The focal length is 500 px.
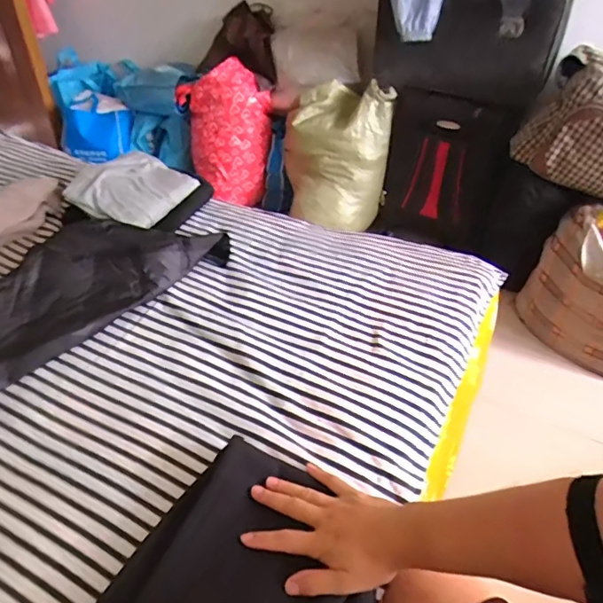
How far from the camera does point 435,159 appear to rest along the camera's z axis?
4.974 feet

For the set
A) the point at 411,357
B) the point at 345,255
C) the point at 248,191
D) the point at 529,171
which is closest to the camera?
the point at 411,357

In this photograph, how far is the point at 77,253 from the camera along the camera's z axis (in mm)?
893

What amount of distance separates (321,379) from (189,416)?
189 mm

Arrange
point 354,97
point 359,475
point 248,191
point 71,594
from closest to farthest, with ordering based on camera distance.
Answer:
point 71,594
point 359,475
point 354,97
point 248,191

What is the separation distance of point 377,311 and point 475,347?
0.553 feet

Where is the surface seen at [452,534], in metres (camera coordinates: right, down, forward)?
(0.128, 0.197, 0.426)

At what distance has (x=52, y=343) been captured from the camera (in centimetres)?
76.3

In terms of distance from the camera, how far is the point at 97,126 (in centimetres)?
186.5

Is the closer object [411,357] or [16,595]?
[16,595]

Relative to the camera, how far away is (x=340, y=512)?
532 millimetres

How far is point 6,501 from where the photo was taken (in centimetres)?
58.3

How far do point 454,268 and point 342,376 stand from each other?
0.332 metres

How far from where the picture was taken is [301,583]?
1.629 ft

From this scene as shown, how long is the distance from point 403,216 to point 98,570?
1.408m

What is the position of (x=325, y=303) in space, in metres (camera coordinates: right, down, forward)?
(0.041, 0.004, 0.842)

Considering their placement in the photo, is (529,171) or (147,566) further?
(529,171)

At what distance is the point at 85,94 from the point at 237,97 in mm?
687

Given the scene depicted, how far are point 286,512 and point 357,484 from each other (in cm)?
9.8

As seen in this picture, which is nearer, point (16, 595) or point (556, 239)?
point (16, 595)

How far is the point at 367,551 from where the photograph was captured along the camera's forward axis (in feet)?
1.545

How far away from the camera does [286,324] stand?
80.7 cm

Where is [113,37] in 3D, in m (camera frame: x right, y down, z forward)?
(-0.764, -1.075, 2.048)
